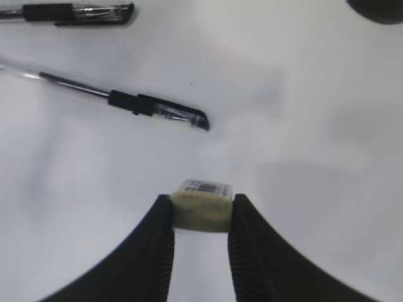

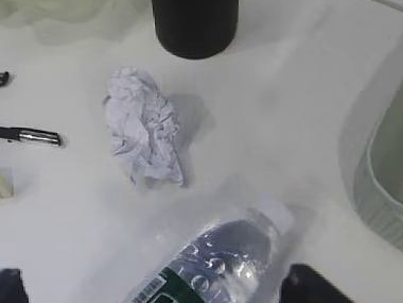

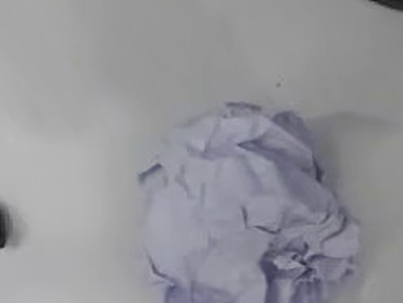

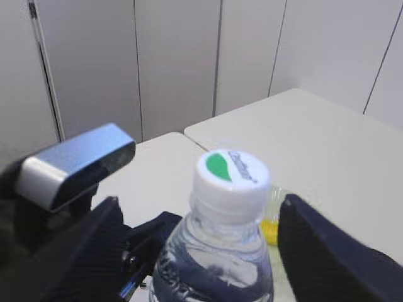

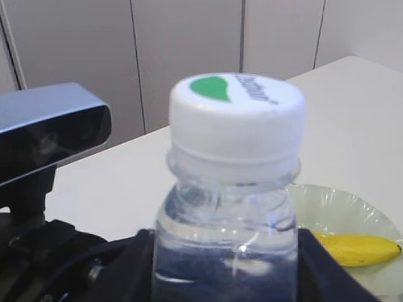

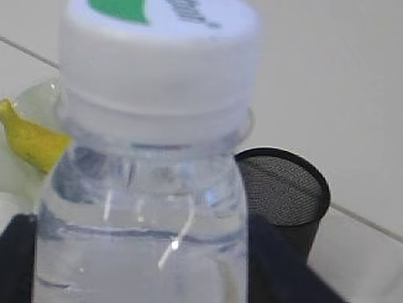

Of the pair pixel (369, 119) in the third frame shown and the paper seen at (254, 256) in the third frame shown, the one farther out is pixel (369, 119) in the third frame shown.
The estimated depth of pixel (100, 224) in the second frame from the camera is 43 centimetres.
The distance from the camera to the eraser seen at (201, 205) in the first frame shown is 11 centimetres.
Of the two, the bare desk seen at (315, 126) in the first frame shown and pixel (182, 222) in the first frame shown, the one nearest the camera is pixel (182, 222) in the first frame shown.
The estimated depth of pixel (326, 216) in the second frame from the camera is 43 centimetres.
